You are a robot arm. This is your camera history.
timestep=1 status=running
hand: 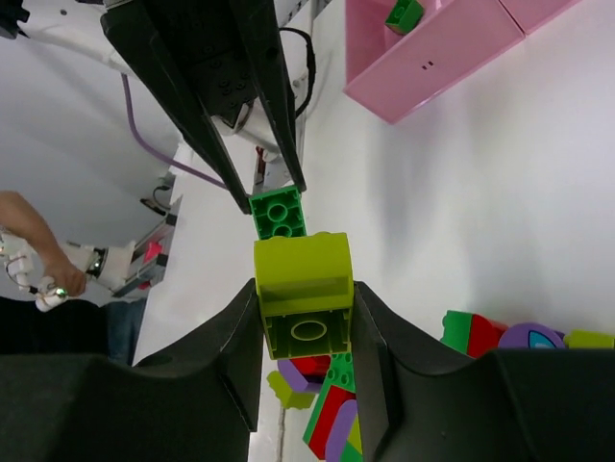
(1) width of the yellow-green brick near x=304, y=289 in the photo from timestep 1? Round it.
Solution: ~3 cm.
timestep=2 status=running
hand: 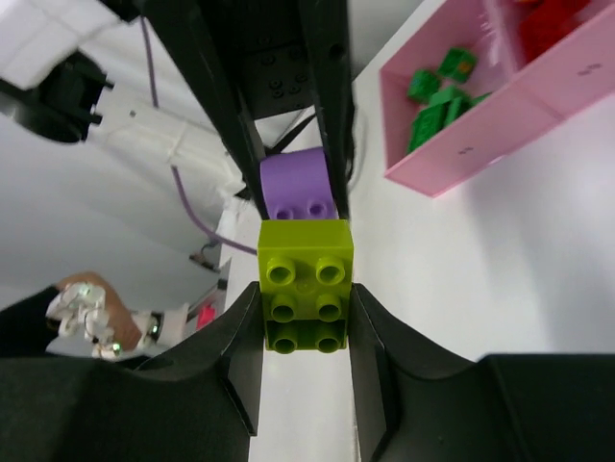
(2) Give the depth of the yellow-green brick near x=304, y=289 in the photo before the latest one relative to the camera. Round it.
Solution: ~12 cm.
